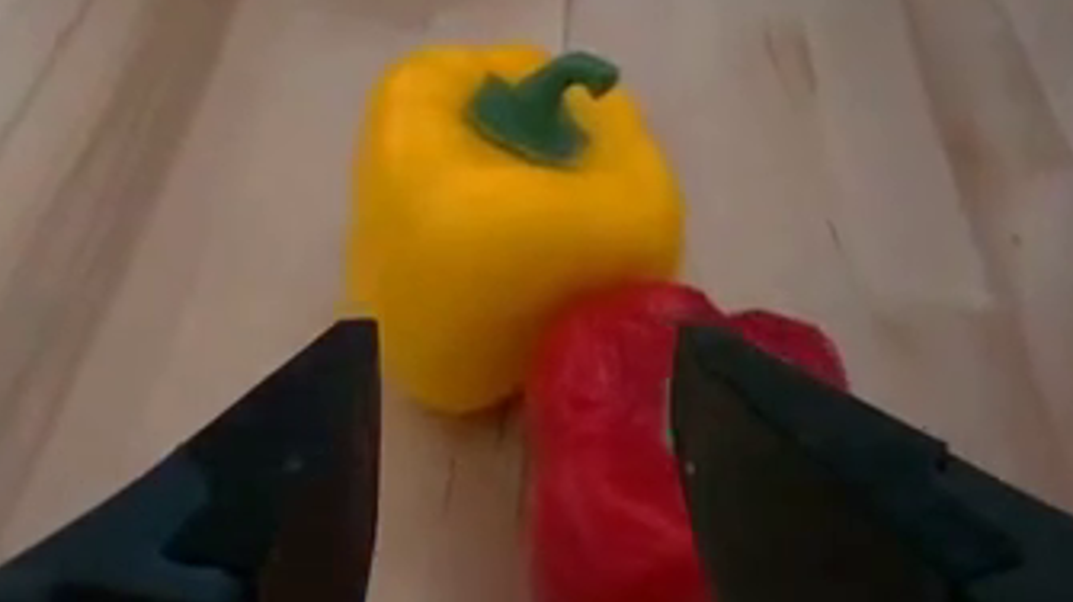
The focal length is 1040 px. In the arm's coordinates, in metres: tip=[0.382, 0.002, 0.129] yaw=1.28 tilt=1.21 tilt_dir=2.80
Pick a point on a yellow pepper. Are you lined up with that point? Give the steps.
Yellow pepper: at (507, 219)
Spot straight below the gripper: below the image
Error right in the image ≈ 0.009 m
Error up in the image ≈ 0.081 m
Image right, in the arm's axes = (cos(yaw), sin(yaw)) = (cos(1.28), sin(1.28)) = (0.287, 0.958)
Image up, in the arm's axes = (-sin(yaw), cos(yaw)) = (-0.958, 0.287)
Move = error right * image right + error up * image up = 0.009 * (0.287, 0.958) + 0.081 * (-0.958, 0.287) = (-0.075, 0.032) m
New position = tip + move = (0.382, 0.002) + (-0.075, 0.032) = (0.307, 0.034) m
Length of the move = sqrt((-0.075)^2 + 0.032^2) = 0.082 m
Lined up (within 0.02 m)? 0.082 >= 0.02, so no
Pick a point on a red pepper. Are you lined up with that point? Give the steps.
Red pepper: at (645, 475)
Spot straight below the gripper: below the image
Error right in the image ≈ 0.032 m
Error up in the image ≈ 0.029 m
Image right, in the arm's axes = (cos(yaw), sin(yaw)) = (cos(1.28), sin(1.28)) = (0.287, 0.958)
Image up, in the arm's axes = (-sin(yaw), cos(yaw)) = (-0.958, 0.287)
Move = error right * image right + error up * image up = 0.032 * (0.287, 0.958) + 0.029 * (-0.958, 0.287) = (-0.019, 0.039) m
New position = tip + move = (0.382, 0.002) + (-0.019, 0.039) = (0.363, 0.041) m
Length of the move = sqrt((-0.019)^2 + 0.039^2) = 0.043 m
Lined up (within 0.02 m)? 0.043 >= 0.02, so no
